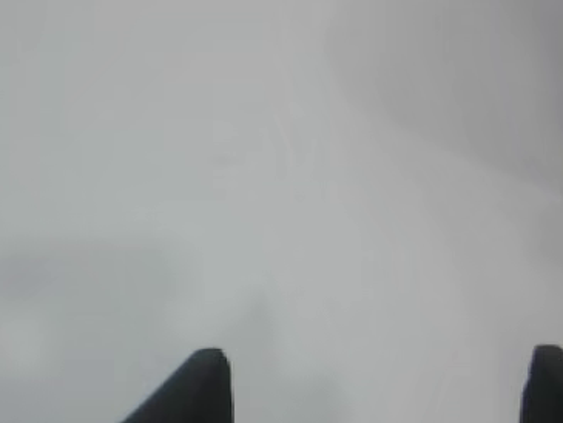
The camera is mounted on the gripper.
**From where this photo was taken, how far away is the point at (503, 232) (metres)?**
0.437 metres

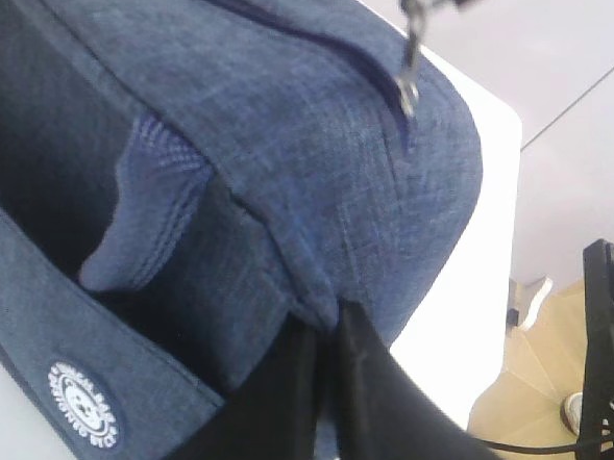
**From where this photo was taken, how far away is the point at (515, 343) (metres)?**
1.437 metres

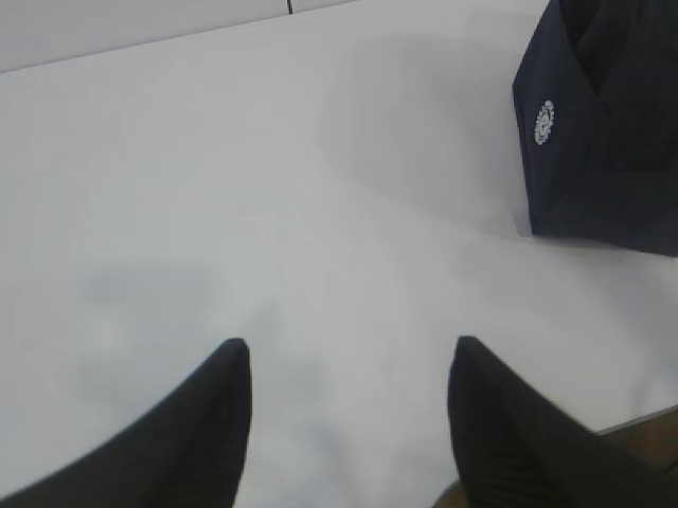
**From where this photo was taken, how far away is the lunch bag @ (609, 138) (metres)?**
0.346 metres

